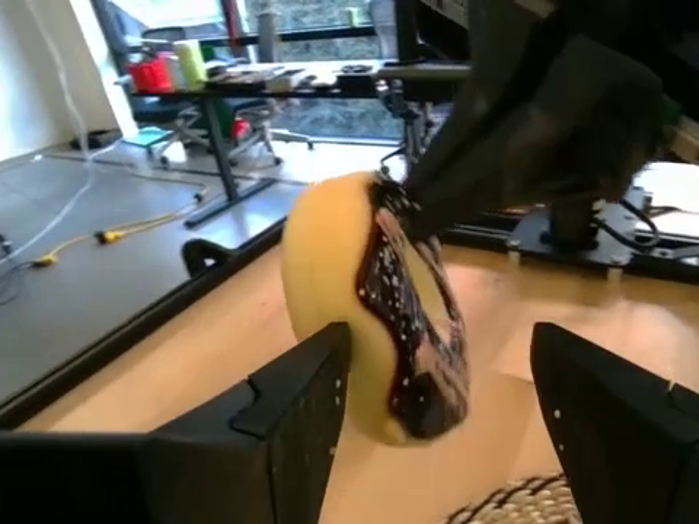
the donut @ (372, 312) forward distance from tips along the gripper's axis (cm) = 1.1
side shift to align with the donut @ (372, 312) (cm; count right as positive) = -1.4
